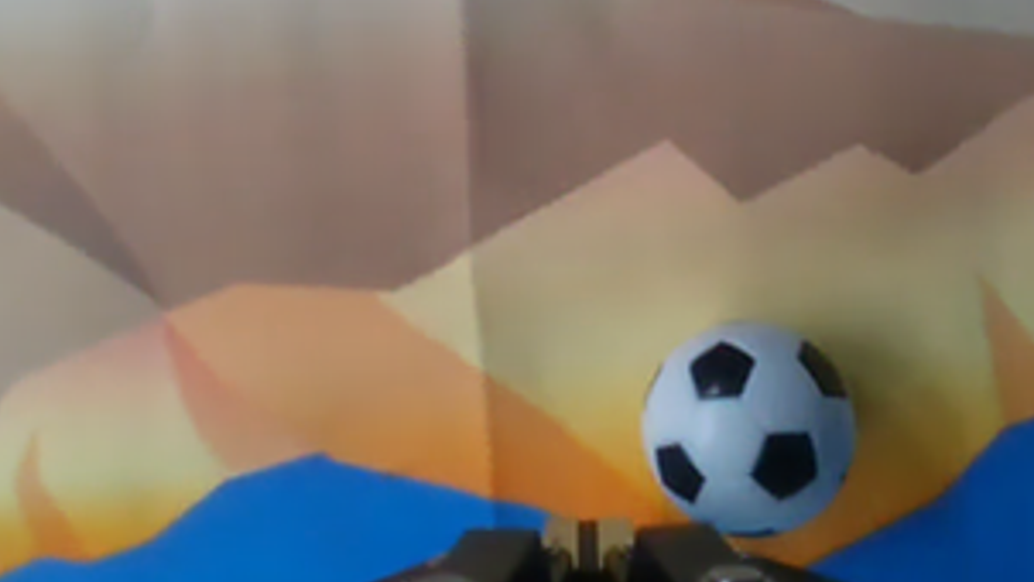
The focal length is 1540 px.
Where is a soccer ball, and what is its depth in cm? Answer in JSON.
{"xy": [748, 402], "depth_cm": 24.2}
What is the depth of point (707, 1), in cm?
27.5
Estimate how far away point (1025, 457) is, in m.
0.263
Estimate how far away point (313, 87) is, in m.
0.288
